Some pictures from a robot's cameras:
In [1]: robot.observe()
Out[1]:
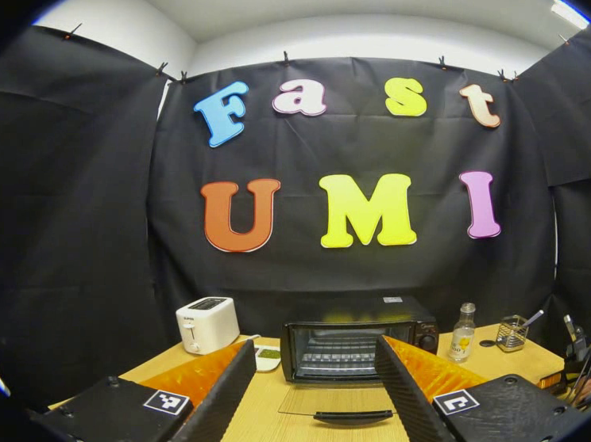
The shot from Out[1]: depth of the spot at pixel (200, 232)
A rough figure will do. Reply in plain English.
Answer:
Estimated at 91 cm.
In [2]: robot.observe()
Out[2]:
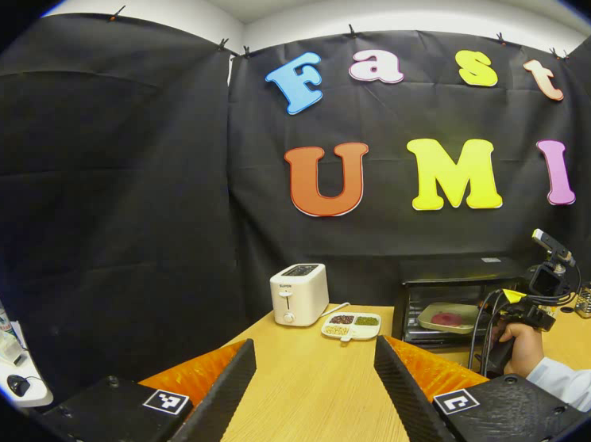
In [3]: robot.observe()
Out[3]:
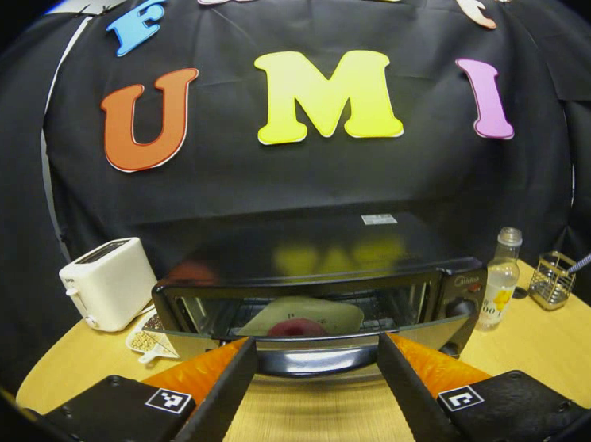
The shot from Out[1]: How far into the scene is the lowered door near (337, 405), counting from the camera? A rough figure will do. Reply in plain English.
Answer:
About 38 cm.
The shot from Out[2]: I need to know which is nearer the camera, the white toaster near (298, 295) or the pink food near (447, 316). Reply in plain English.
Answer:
The nearer one is the pink food.
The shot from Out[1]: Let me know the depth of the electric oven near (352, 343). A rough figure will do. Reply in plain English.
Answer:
It's roughly 61 cm from the lens.
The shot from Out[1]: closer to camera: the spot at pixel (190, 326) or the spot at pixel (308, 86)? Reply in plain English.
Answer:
Going with the spot at pixel (190, 326).
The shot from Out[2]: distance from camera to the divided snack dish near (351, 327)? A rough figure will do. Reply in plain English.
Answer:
Roughly 59 cm.
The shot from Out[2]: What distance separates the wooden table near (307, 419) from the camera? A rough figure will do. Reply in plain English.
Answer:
29 cm or so.
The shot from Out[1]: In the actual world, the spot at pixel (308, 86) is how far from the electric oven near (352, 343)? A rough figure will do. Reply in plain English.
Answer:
I'd say 114 cm.
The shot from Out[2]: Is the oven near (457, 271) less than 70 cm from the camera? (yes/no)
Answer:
yes
